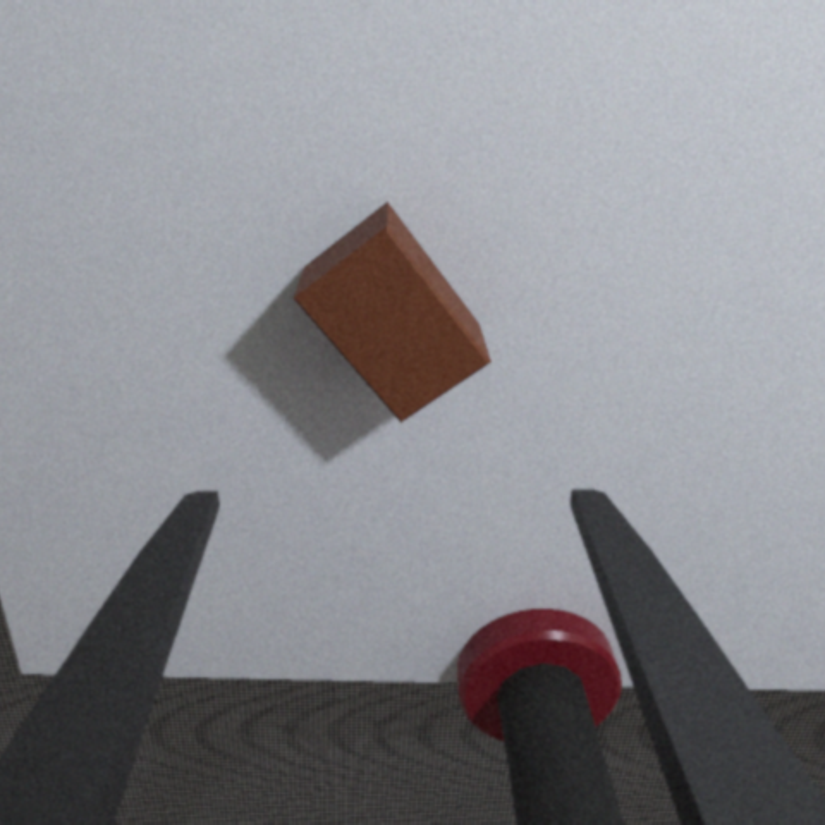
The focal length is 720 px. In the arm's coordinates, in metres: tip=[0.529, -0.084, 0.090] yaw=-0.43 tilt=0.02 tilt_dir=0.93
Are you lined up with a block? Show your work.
Block: pixel (392, 313)
Spot straight below the gripper: (391, 273)
Gap right in the picture: about 0.000 m
Gap up in the picture: about -0.015 m
Picture right, in the arm's axes = (cos(yaw), sin(yaw)) = (cos(-0.43), sin(-0.43)) = (0.909, -0.417)
Picture up, in the arm's axes = (-sin(yaw), cos(yaw)) = (0.417, 0.909)
Move = gap right * picture right + gap up * picture up = 0.000 * (0.909, -0.417) + (-0.015) * (0.417, 0.909) = (-0.006, -0.014) m
Goal = tip + move = (0.529, -0.084) + (-0.006, -0.014) = (0.523, -0.098) m
Distance to move = sqrt((-0.006)^2 + (-0.014)^2) = 0.015 m
Lined up (within 0.02 m)? 0.015 < 0.02, so yes
